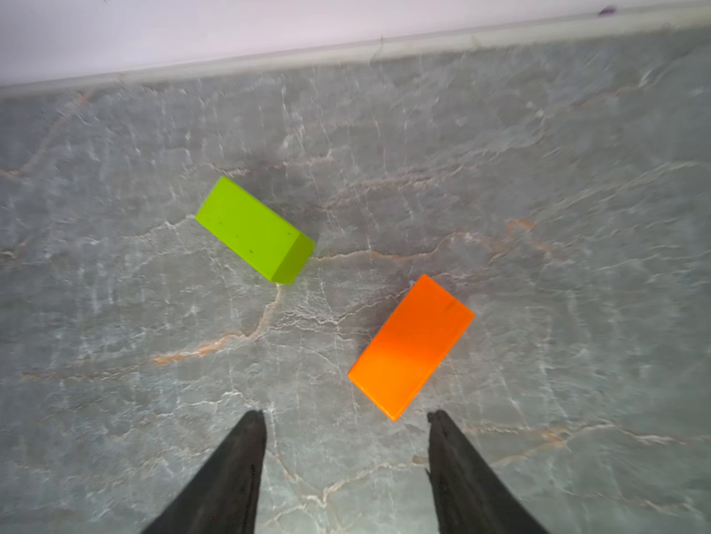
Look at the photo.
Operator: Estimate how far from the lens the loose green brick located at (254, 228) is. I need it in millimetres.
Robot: 163 mm.
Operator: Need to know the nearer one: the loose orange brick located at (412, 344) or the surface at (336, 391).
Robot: The loose orange brick located at (412, 344).
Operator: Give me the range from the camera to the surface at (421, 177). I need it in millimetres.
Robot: 186 mm.
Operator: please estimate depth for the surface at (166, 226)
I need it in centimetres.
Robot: 20.8 cm.
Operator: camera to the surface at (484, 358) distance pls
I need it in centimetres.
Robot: 16.7 cm.
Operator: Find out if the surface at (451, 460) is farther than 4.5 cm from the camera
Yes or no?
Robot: Yes.
